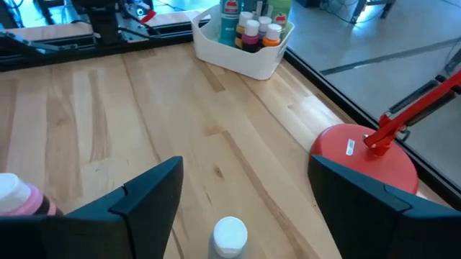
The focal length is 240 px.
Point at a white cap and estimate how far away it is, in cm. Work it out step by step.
Pixel: (230, 235)
Edges: (213, 237), (247, 237)
Apparent span = 247 - 213 = 34 px
Physical span ≈ 2.6 cm
Depth = focal length * physical span / apparent span = 240 * 2.6 / 34 = 18.4 cm
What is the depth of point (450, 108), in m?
1.86
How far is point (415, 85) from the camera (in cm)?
205.3
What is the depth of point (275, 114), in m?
0.43
